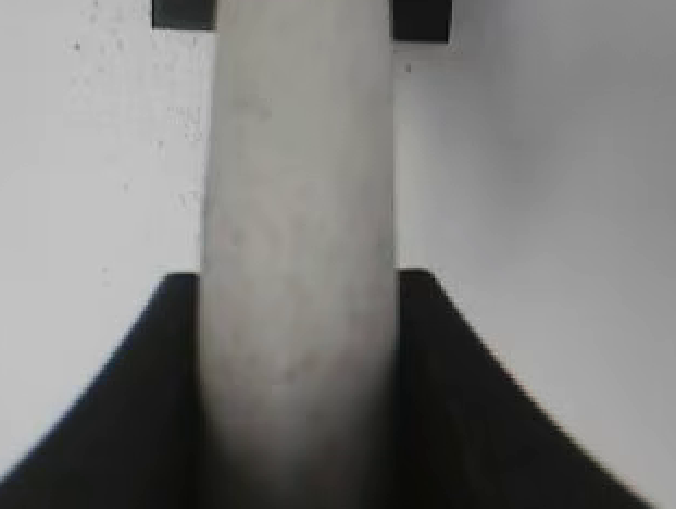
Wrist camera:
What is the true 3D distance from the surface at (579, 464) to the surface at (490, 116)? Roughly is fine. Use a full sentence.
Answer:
Taking depth into account, the surface at (579, 464) and the surface at (490, 116) are 22 cm apart.
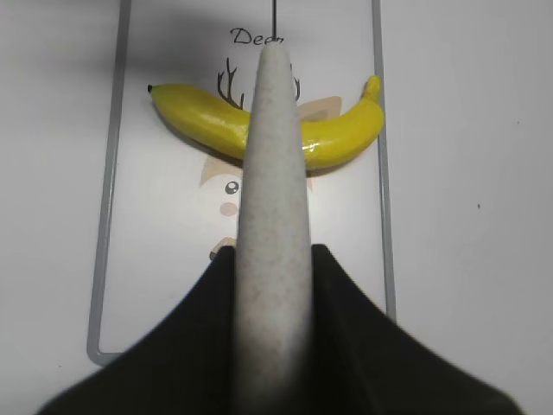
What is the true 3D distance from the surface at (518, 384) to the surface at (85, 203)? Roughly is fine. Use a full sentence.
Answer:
Taking depth into account, the surface at (518, 384) and the surface at (85, 203) are 36 cm apart.
